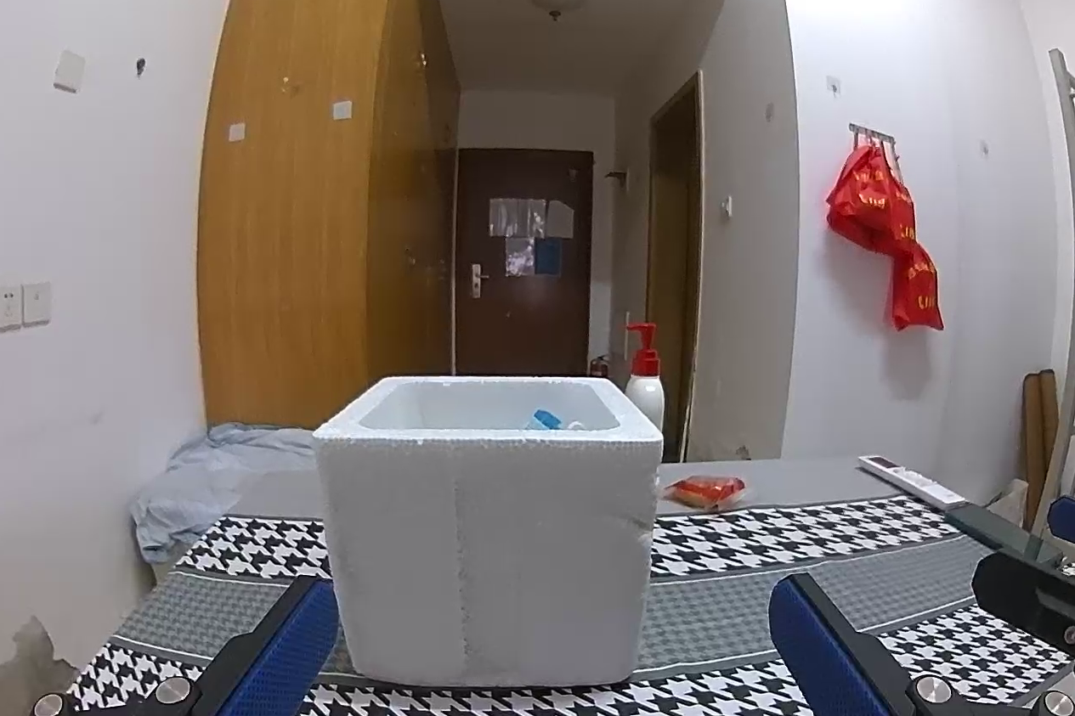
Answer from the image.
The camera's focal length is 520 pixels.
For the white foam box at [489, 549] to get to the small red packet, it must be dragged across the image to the right.
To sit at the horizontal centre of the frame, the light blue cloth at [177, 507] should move right.
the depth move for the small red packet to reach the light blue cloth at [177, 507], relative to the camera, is farther
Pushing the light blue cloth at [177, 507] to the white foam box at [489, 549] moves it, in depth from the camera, closer
